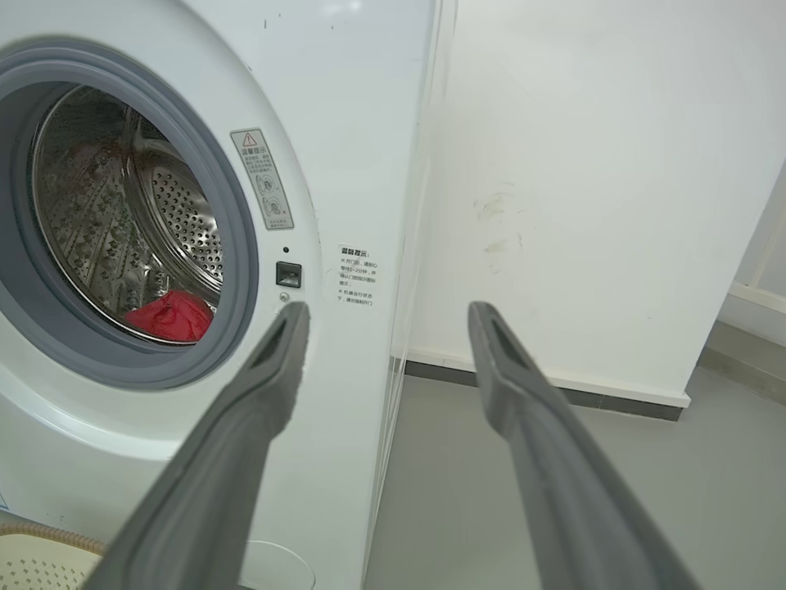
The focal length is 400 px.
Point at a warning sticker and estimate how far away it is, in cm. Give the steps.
Pixel: (247, 138)
Edge pixels: (245, 130), (283, 229)
Apparent size = sqrt((283 - 245)**2 + (229 - 130)**2) = 106 px
Actual size ~ 8.3 cm
Distance from the camera = focal length * actual size / apparent size = 400 * 8.3 / 106 = 31.3 cm
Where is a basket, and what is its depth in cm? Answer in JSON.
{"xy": [14, 555], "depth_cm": 44.6}
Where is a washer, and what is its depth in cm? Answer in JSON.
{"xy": [131, 150], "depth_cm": 75.3}
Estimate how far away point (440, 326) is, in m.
0.999
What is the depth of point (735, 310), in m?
1.325
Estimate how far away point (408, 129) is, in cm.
27.9
